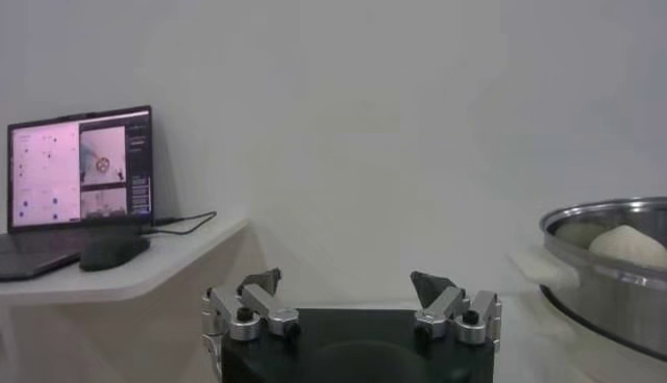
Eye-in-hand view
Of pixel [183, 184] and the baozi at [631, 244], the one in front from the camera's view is the baozi at [631, 244].
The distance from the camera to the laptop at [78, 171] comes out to 74.0 cm.
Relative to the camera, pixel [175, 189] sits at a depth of 75.9 cm.
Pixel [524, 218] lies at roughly 65.2 cm from the camera.
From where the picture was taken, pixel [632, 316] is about 28.0 cm away.
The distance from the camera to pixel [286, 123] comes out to 69.8 cm.
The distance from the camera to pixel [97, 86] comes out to 75.7 cm.
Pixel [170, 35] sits 71.1 cm from the camera.
